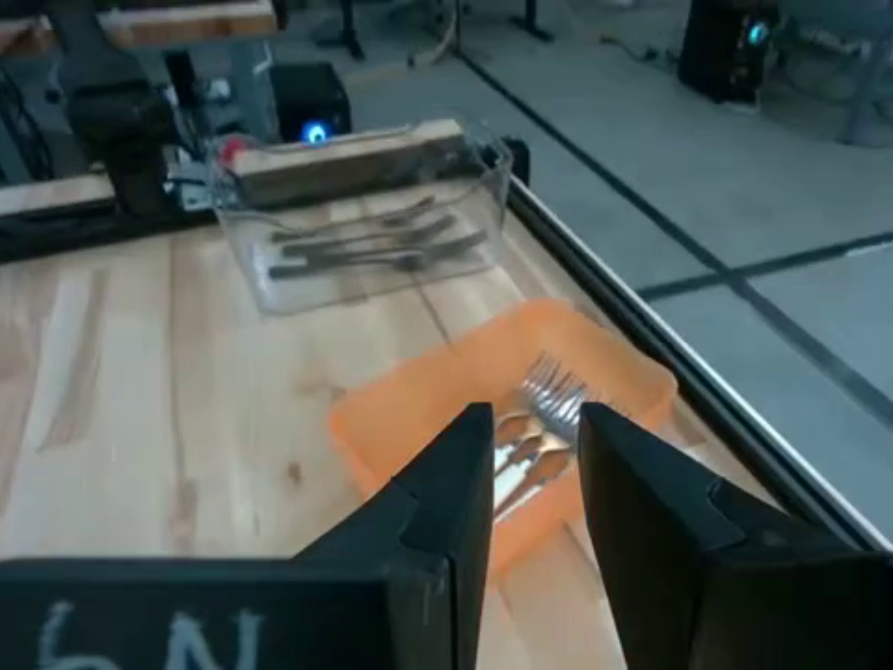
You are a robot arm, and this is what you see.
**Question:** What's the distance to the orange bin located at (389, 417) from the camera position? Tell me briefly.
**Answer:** The orange bin sits about 40.1 centimetres away.

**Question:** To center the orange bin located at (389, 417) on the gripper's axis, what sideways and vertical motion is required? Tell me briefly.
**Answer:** Move 7.9 centimetres to the left and 13.8 centimetres down.

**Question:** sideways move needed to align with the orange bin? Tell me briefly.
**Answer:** Just about 7.9 centimetres to the left.

